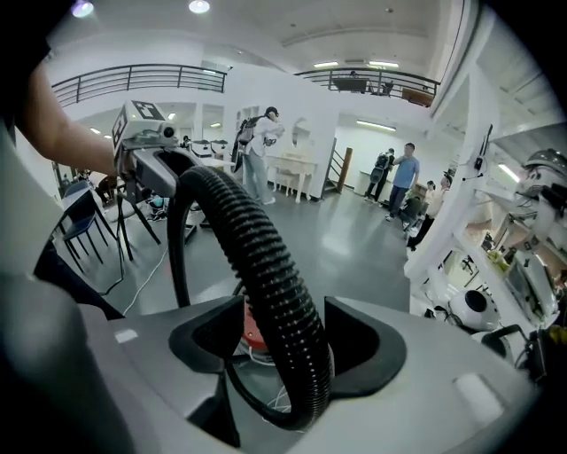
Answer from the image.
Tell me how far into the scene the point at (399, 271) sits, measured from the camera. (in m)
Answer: 1.23
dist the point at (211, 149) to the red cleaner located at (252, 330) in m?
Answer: 4.42
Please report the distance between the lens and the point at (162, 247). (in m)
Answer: 1.10
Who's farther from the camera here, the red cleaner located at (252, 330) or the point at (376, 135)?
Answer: point at (376, 135)
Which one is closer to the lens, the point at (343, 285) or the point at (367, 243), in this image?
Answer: point at (343, 285)
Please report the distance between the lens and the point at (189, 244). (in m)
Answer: 1.25
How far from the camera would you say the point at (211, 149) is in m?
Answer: 3.29
